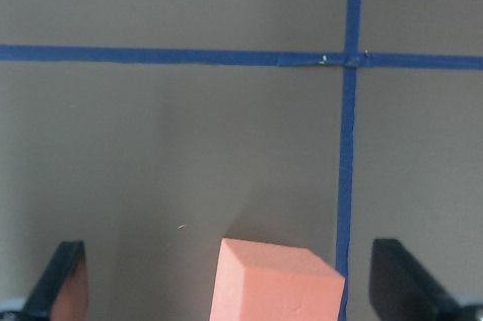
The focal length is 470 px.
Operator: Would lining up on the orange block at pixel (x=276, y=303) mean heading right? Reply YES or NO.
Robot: YES
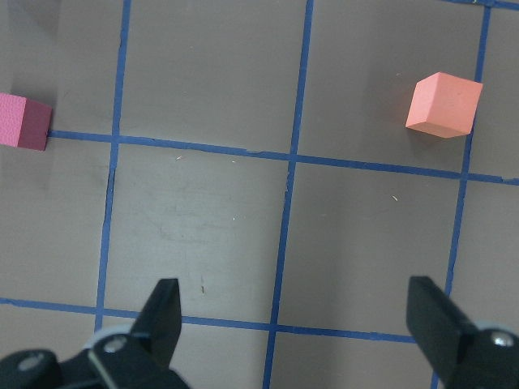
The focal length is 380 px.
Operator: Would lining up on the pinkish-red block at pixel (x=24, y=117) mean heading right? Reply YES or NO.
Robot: NO
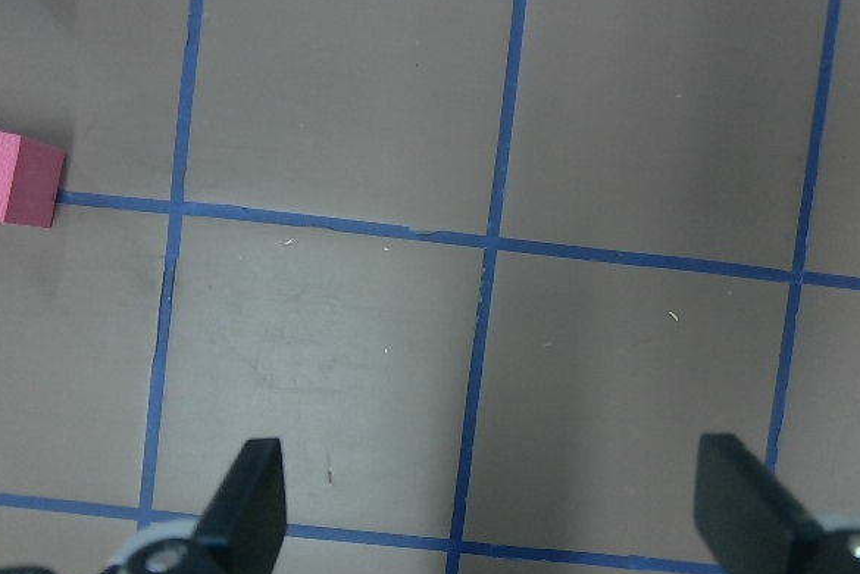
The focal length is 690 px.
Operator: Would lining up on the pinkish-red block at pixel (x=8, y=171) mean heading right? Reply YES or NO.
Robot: NO
